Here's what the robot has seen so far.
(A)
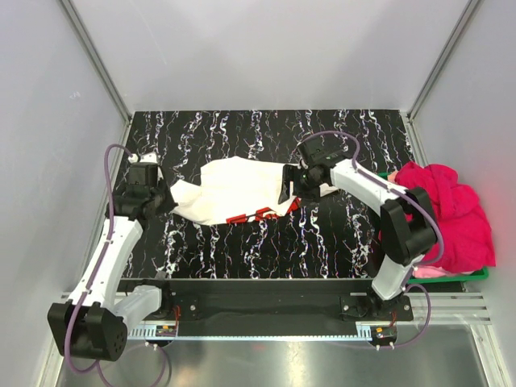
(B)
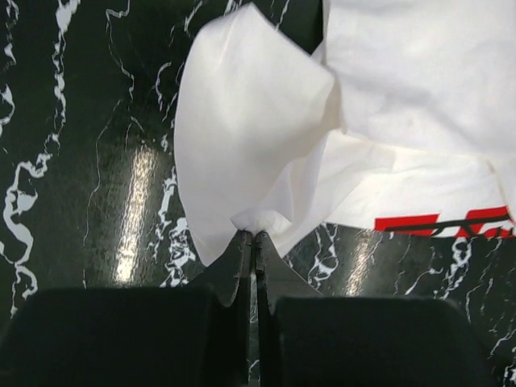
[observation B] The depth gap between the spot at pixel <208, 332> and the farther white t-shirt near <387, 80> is 238 mm.
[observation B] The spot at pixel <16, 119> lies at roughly 251 mm from the camera.
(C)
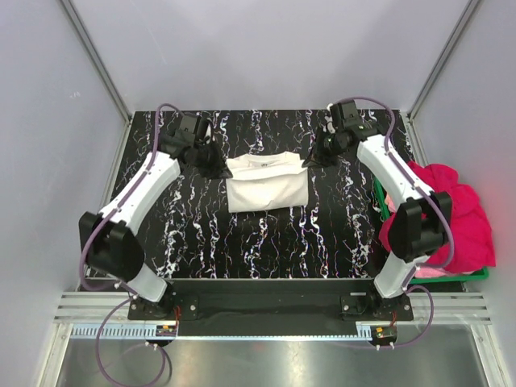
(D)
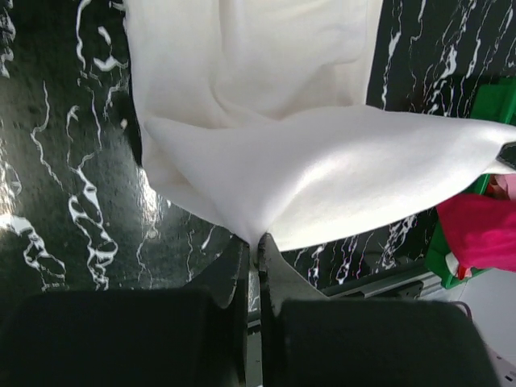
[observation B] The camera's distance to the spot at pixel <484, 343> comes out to 366 mm.
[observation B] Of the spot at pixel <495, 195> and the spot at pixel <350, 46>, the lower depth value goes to the spot at pixel <350, 46>.
